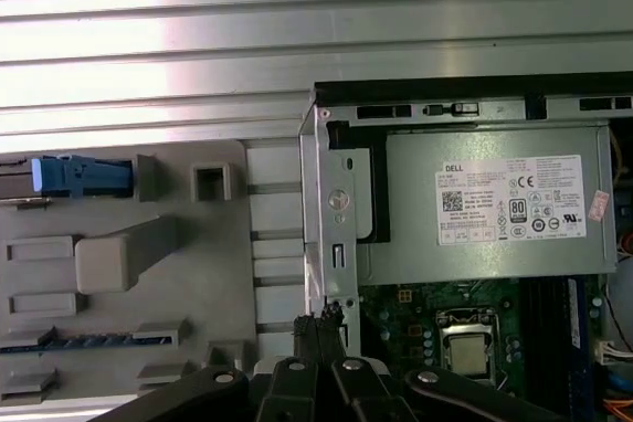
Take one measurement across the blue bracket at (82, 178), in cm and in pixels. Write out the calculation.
Real size ≈ 2.3 cm
Edges: (82, 157), (82, 197)
Size in pixels = 197 − 157 = 40 px
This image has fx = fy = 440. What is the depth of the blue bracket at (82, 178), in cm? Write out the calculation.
Depth = focal length × real size ÷ size in pixels = 440 × 2.3 ÷ 40 = 25.3 cm
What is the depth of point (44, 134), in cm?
37.2
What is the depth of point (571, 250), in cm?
22.1
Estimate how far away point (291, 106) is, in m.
0.38
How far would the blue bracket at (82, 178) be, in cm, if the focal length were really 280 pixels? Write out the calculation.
Depth = focal length × real size ÷ size in pixels = 280 × 2.3 ÷ 40 = 16.1 cm
